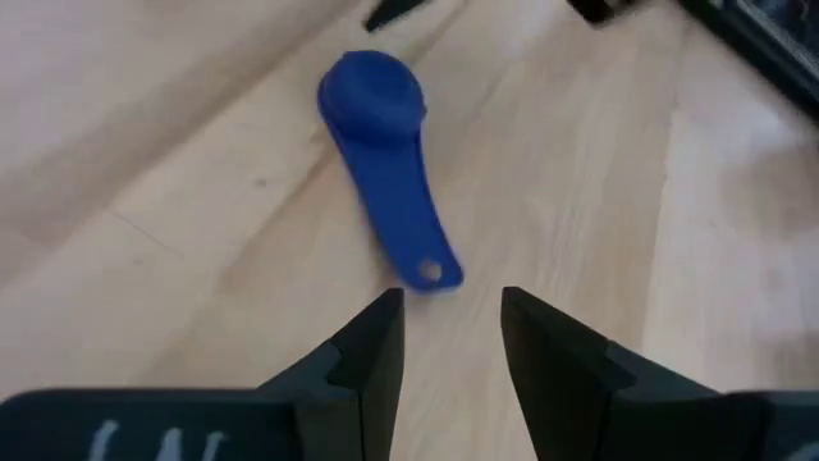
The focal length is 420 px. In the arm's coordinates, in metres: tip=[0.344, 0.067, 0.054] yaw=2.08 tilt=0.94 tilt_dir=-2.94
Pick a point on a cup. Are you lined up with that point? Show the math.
Cup: at (384, 219)
Going straight down, the gripper lands at: (376, 355)
Gap right in the image ≈ -0.002 m
Gap up in the image ≈ 0.055 m
Image right, in the arm's axes = (cos(yaw), sin(yaw)) = (cos(2.08), sin(2.08)) = (-0.487, 0.873)
Image up, in the arm's axes = (-sin(yaw), cos(yaw)) = (-0.873, -0.487)
Move = gap right × image right + gap up × image up = -0.002 × (-0.487, 0.873) + 0.055 × (-0.873, -0.487) = (-0.047, -0.029) m
New position = tip + move = (0.344, 0.067) + (-0.047, -0.029) = (0.297, 0.038) m
Distance to move = √((-0.047)² + (-0.029)²) = 0.055 m
Lined up (within 0.02 m)? 0.055 ≥ 0.02, so no
